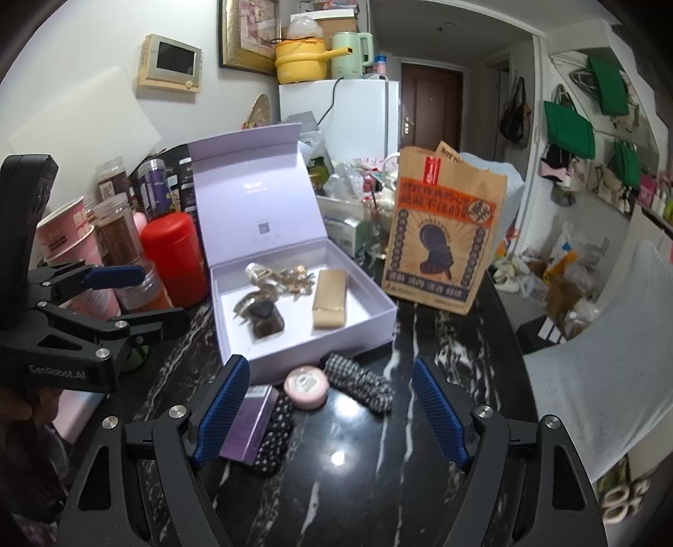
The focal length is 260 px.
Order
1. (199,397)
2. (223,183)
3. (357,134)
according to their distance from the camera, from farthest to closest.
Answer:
(357,134)
(223,183)
(199,397)

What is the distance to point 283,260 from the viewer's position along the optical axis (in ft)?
1.531

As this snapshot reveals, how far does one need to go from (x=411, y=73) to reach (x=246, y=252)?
12.887 ft

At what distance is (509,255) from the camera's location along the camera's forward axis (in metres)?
1.747

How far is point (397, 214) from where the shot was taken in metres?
0.351

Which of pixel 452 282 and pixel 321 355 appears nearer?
pixel 321 355

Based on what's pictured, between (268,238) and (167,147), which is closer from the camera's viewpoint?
(268,238)

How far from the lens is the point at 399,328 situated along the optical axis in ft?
1.228

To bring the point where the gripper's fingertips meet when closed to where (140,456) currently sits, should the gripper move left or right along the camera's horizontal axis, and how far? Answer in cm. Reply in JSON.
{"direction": "left", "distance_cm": 6.6}

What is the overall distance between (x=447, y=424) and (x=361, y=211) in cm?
47.6

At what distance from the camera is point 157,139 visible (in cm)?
43.3

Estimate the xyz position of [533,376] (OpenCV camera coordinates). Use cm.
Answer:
(57.5, 25.4, 53.8)

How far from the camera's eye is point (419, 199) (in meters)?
0.327

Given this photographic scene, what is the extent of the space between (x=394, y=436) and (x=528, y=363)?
614 millimetres

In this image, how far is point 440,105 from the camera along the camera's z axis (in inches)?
110.39

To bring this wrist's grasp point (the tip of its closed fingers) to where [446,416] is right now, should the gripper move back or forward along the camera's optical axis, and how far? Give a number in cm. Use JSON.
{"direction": "back", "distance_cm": 5.4}

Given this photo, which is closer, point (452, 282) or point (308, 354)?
point (308, 354)

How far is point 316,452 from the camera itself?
233mm

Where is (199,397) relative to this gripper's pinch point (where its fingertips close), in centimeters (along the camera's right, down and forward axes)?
(-5.1, 0.5, -4.6)

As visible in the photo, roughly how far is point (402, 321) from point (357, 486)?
0.251m

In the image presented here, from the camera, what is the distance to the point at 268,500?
0.609ft

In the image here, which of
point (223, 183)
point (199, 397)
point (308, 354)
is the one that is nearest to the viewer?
point (199, 397)

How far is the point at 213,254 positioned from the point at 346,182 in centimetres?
33.7

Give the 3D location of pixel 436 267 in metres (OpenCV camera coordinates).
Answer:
(0.158, -0.029, 0.368)

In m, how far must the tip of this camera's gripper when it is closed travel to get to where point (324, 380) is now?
0.169

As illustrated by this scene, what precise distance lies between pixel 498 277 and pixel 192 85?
6.667 feet

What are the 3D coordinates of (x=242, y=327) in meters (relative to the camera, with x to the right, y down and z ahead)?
(-0.136, 0.062, 0.377)
